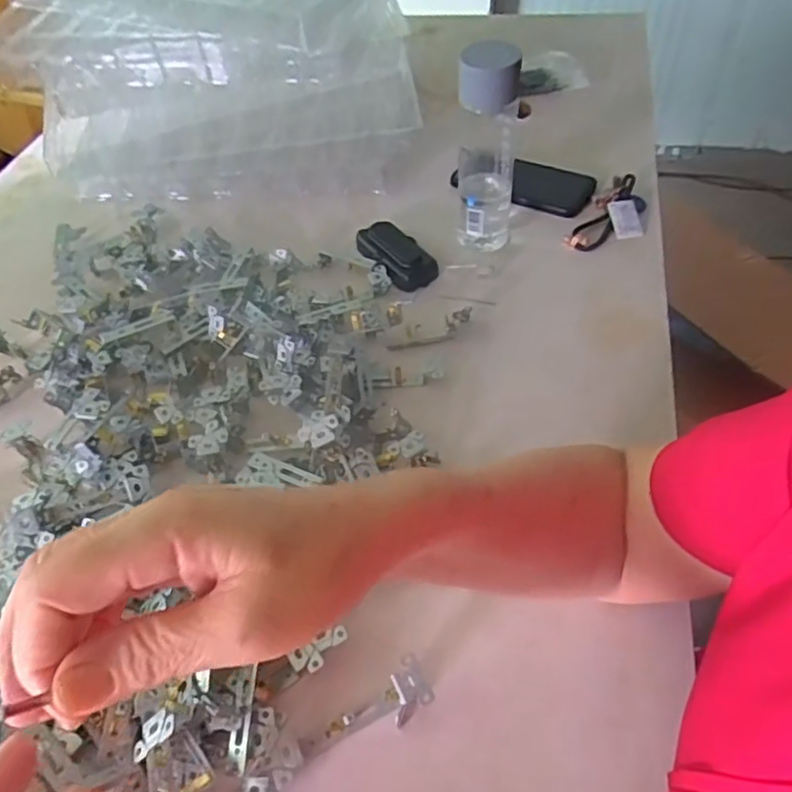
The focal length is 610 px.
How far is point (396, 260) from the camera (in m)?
0.669
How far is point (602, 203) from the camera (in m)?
0.685
